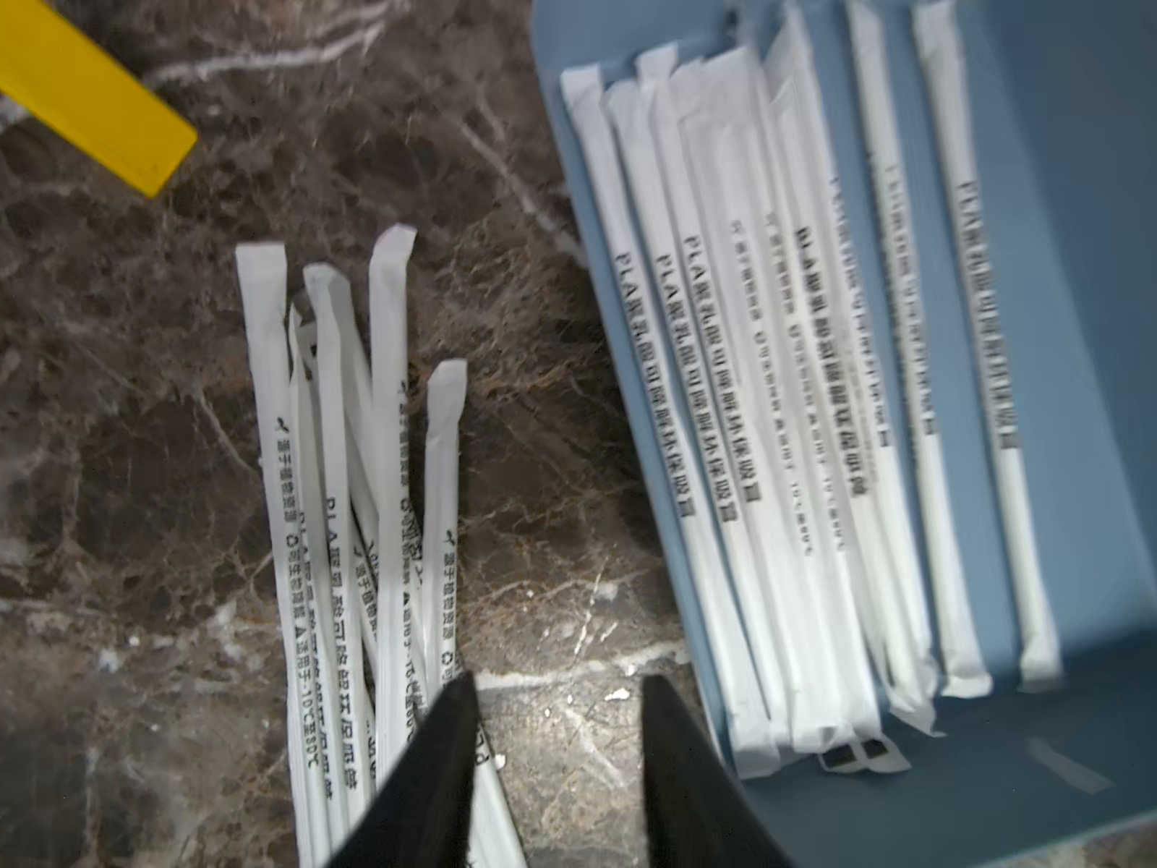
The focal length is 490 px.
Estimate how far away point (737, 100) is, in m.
0.17
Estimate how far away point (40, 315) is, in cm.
18.0
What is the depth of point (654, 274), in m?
0.17
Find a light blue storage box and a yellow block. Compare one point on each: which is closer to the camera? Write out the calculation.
Light blue storage box: pixel (1113, 444), depth ≈ 17.7 cm
Yellow block: pixel (23, 49), depth ≈ 15.1 cm
Compare the depths: 15.1 < 17.7
Closer to the camera: yellow block
